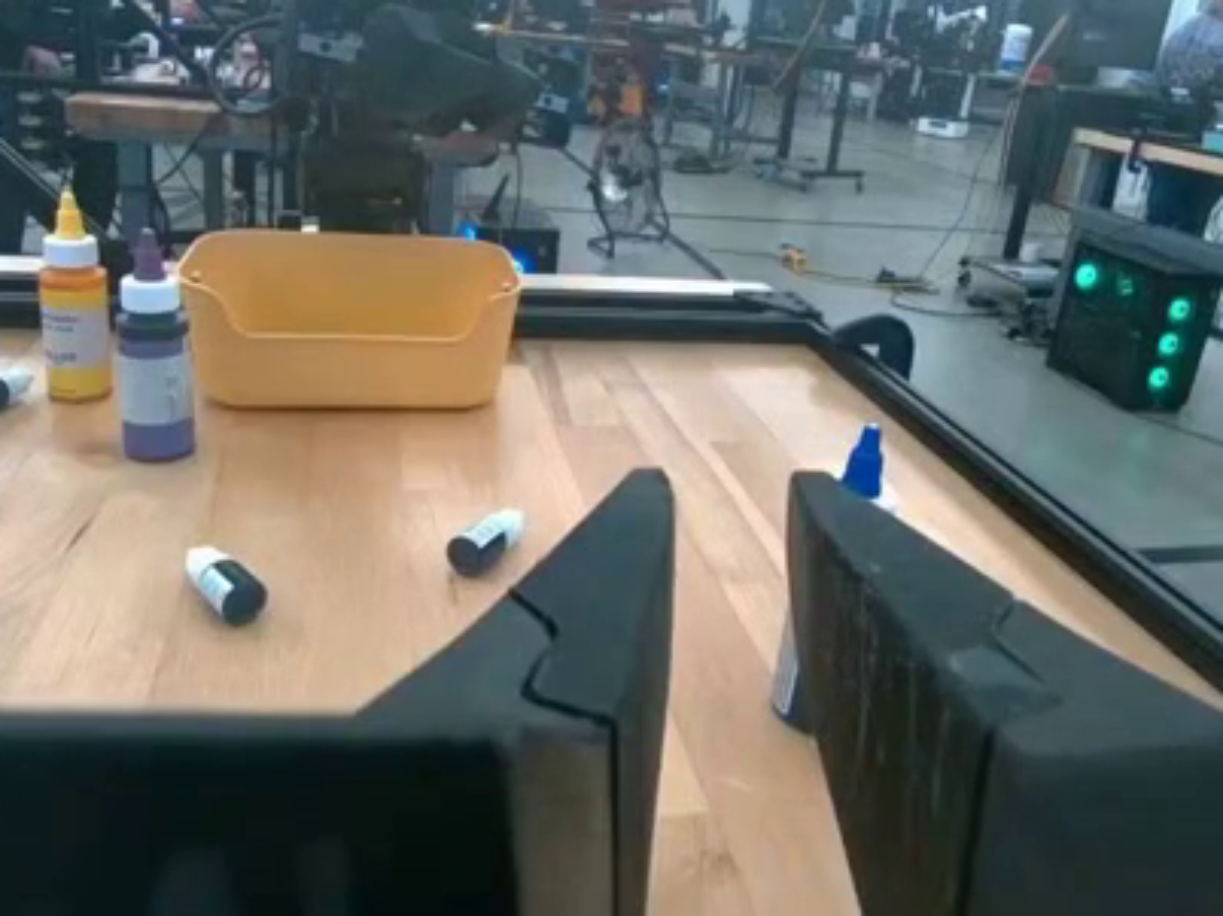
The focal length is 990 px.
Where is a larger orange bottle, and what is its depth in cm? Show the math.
Position in the image: (71, 263)
Endpoints: (68, 193), (79, 399)
Size in pixels = sqrt((79 - 68)^2 + (399 - 193)^2) = 206 px
Real size: about 11.9 cm
Depth = focal length * real size / size in pixels = 990 * 11.9 / 206 = 57.2 cm
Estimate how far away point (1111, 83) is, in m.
3.757
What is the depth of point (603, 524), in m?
0.090
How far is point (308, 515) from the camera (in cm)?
48.3
